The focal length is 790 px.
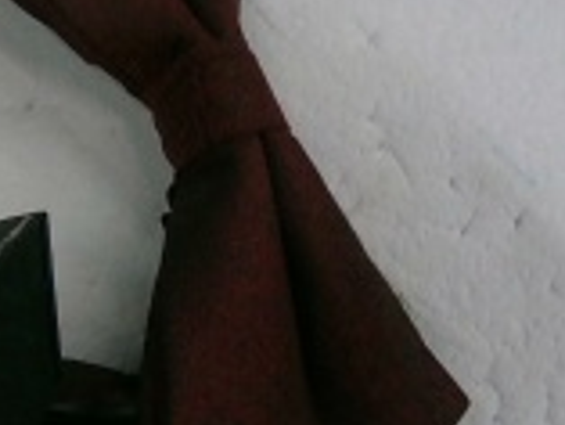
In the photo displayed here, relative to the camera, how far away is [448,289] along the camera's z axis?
0.137 metres

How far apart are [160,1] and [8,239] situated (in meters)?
0.050

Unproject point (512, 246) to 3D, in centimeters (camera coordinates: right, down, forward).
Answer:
(4.1, 0.6, 14.1)

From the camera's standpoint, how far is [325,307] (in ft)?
0.372

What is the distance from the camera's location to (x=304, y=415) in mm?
101

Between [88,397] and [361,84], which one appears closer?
[88,397]

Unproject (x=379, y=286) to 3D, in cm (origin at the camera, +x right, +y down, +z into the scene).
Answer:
(1.5, 1.1, 12.1)

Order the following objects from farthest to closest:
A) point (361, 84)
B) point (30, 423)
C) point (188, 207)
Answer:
point (361, 84) > point (188, 207) > point (30, 423)

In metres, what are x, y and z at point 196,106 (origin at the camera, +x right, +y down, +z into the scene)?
(-0.013, -0.016, 0.117)

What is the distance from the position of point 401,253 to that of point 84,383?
61 millimetres

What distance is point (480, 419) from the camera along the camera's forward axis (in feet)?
0.433

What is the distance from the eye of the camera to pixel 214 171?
0.374 ft

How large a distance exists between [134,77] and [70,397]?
51mm

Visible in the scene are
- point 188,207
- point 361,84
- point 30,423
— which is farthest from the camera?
point 361,84

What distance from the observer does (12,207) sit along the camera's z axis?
12.7 cm

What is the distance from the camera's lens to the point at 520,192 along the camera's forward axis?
0.471ft

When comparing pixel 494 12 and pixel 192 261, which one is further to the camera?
pixel 494 12

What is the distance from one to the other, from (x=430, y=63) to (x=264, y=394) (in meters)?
0.075

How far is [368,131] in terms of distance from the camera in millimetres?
141

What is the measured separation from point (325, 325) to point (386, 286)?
0.015 metres

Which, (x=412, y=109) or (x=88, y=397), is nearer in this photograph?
(x=88, y=397)

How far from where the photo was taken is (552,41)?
15.2 centimetres
